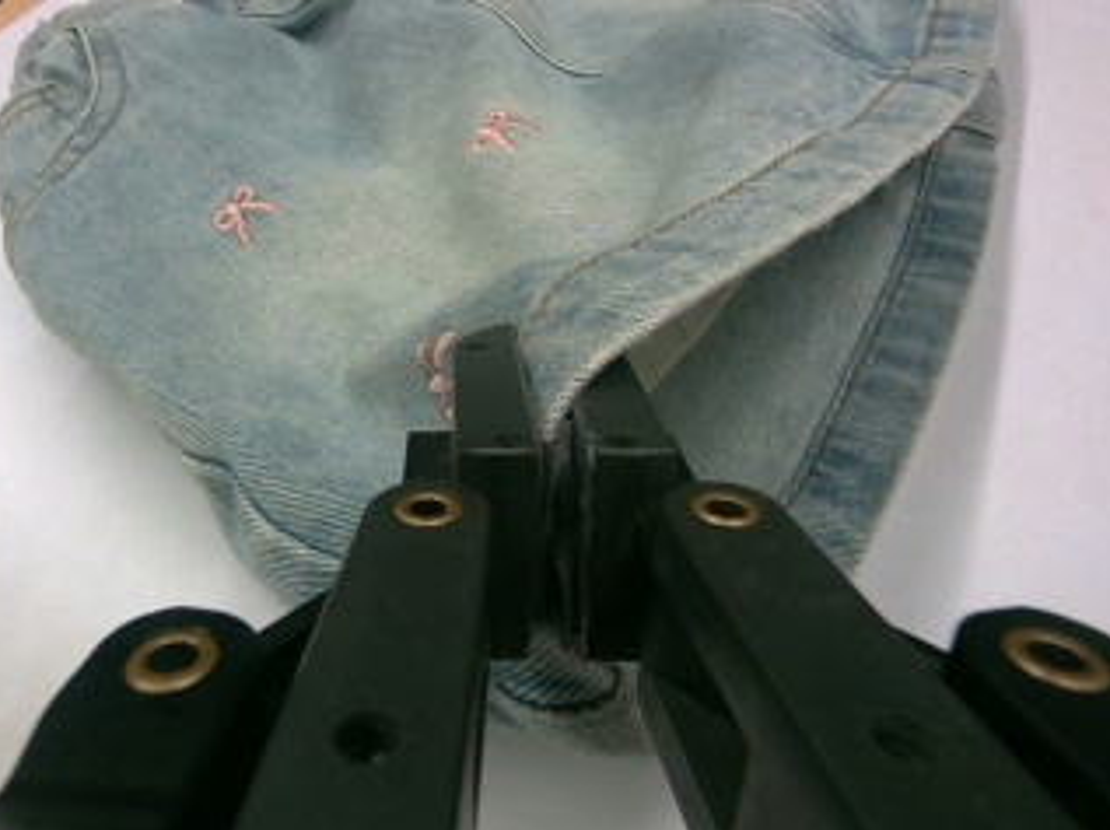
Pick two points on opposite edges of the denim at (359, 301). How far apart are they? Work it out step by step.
Actual size ~ 21.7 cm
Edges: (33, 301), (961, 301)
Size in pixels = 961 - 33 = 928 px
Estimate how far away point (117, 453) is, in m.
0.20
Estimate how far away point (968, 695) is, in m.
0.06
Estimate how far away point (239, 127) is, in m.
0.23
